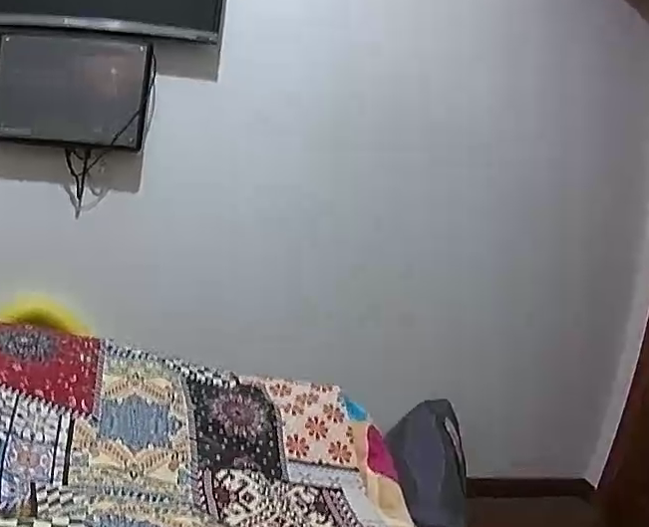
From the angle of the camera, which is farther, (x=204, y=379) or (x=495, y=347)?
(x=495, y=347)

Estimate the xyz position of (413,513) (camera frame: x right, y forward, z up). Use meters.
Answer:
(0.272, 1.589, -0.666)

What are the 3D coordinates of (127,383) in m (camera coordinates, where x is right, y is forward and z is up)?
(-0.299, 0.884, -0.181)

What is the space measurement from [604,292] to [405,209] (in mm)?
907

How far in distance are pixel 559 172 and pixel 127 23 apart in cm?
142.1

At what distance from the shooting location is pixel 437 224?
1850mm

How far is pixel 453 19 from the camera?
178.6 cm

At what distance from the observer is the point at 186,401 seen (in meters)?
0.89

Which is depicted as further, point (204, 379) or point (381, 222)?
point (381, 222)

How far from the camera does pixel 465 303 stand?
1924 millimetres

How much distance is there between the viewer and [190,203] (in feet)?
5.25

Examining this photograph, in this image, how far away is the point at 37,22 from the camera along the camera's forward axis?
1.34 meters

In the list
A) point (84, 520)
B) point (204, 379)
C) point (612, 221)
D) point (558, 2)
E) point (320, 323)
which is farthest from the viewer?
point (612, 221)

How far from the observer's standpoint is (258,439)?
875mm

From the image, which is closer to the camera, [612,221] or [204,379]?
[204,379]

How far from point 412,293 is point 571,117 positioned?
2.866ft

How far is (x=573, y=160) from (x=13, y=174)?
1762 millimetres

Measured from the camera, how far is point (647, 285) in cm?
221.0

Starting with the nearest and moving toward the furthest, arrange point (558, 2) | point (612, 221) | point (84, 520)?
1. point (84, 520)
2. point (558, 2)
3. point (612, 221)

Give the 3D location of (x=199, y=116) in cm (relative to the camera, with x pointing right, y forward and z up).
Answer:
(-31.0, 157.6, 39.6)

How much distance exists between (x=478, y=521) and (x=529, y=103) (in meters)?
1.38

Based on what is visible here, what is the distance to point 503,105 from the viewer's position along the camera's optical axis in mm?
1877

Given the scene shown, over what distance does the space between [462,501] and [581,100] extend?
1389 millimetres
